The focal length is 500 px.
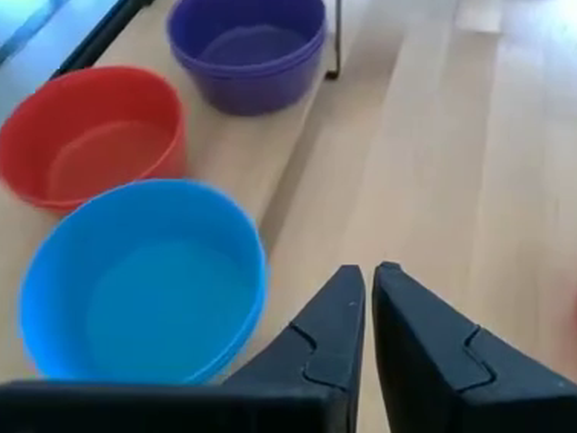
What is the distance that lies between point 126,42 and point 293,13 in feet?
0.666

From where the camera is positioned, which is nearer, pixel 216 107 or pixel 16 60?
pixel 216 107

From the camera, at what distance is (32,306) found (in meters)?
0.280

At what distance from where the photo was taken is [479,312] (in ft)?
1.129

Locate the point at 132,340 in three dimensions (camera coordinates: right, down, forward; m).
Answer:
(-0.094, 0.075, 0.305)

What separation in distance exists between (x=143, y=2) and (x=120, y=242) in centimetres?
35.3

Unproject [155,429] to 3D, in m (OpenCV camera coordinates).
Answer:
(-0.009, 0.015, 0.035)

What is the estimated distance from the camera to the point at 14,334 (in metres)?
0.344

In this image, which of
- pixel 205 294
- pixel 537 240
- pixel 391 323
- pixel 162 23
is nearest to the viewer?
pixel 391 323

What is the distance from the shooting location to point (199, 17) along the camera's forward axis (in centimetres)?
42.9

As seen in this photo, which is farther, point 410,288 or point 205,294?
point 205,294

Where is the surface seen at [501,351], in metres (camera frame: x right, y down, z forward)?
(0.028, 0.018, 0.065)

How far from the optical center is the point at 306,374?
0.061m

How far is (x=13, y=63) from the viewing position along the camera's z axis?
76.07 inches

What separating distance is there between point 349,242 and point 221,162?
12.9 centimetres

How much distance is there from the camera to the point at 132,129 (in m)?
0.424

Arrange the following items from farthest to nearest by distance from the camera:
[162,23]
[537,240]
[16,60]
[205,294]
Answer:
[16,60] → [162,23] → [537,240] → [205,294]

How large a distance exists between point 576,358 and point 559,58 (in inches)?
12.69

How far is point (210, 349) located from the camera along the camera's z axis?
0.976ft

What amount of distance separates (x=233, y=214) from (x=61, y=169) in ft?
0.578

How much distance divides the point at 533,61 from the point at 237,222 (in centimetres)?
37.4

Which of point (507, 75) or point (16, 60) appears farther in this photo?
point (16, 60)

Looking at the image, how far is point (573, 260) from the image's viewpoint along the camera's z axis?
362mm
